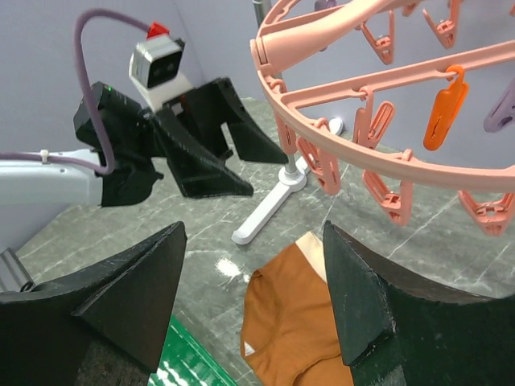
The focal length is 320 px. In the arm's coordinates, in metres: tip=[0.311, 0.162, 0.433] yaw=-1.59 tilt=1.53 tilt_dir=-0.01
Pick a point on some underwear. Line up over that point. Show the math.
Underwear: at (290, 346)
Where the gripper would land: (324, 367)
Offset right in the picture ≈ -0.050 m
Offset up in the picture ≈ 0.032 m
Picture right, in the arm's axes = (cos(yaw), sin(yaw)) = (cos(-1.59), sin(-1.59)) = (-0.019, -1.000)
Picture up, in the arm's axes = (-sin(yaw), cos(yaw)) = (1.000, -0.019)
Move = offset right × picture right + offset up × picture up = -0.050 × (-0.019, -1.000) + 0.032 × (1.000, -0.019) = (0.033, 0.049) m
New position = tip + move = (0.311, 0.162) + (0.033, 0.049) = (0.344, 0.211) m
Distance to move = √(0.033² + 0.049²) = 0.059 m
Already lined up (within 0.02 m)? 0.059 ≥ 0.02, so no
